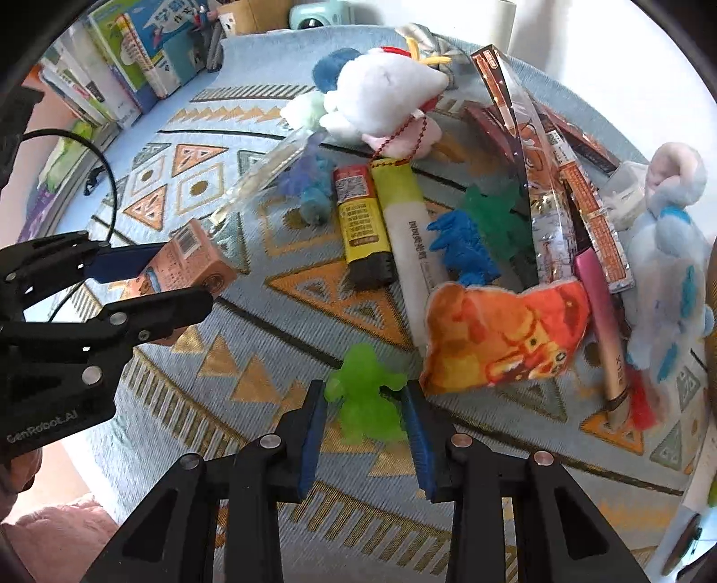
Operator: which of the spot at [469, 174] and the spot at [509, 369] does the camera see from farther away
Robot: the spot at [469, 174]
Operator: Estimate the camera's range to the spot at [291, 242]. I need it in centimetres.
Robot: approx. 15.5cm
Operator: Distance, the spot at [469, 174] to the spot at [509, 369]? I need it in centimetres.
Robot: approx. 13.1cm
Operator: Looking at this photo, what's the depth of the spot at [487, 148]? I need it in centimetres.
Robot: approx. 16.7cm
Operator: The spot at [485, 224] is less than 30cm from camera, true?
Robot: yes
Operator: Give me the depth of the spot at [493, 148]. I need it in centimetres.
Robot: approx. 16.7cm
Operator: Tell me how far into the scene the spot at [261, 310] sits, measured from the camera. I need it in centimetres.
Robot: approx. 14.5cm
